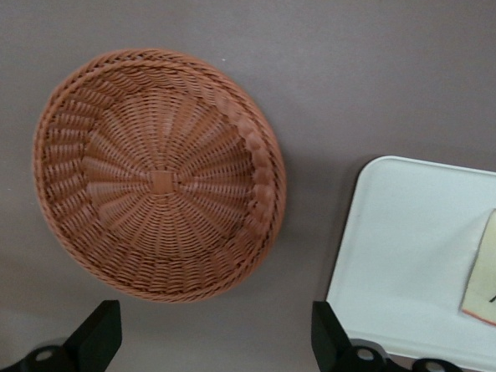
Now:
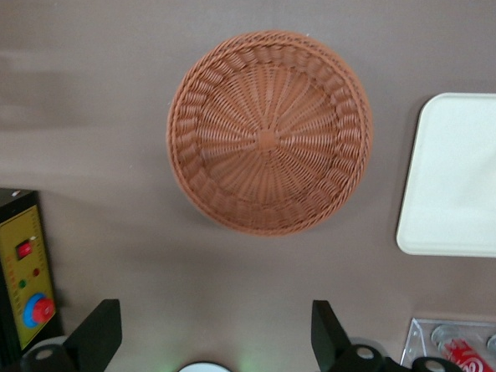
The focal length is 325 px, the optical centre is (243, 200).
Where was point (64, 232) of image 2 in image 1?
out of view
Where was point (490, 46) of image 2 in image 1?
[451, 105]
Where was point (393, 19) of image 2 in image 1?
[332, 54]
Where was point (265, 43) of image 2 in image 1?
[151, 64]
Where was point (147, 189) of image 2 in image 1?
[28, 218]
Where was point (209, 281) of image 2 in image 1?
hidden
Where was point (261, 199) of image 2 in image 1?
[157, 251]
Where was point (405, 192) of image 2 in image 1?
[335, 269]
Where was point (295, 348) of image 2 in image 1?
out of view
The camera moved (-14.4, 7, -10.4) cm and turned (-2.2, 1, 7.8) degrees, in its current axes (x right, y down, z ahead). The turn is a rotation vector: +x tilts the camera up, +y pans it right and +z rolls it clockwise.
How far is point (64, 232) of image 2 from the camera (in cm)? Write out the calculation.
In image 1: out of view, so can't triangulate
Estimated depth ≈ 59.6 cm
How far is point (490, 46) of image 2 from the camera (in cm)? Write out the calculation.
In image 1: (451, 105)
Lens distortion: small
With the camera's turn undone = (451, 105) rotated by (2.2, -1, -7.8) degrees = (430, 65)
Disparity in x = 430 - 490 = -60 px
Pixels from centre = 430 - 243 = 187 px
Depth = (focal length × move right - pixels from centre × move ahead) / disparity = (325 × (-14.4) - 187 × (-10.4)) / (-60) = (-4680 - (-1944.8)) / (-60) = -2735.2 / (-60) = 45.6 cm
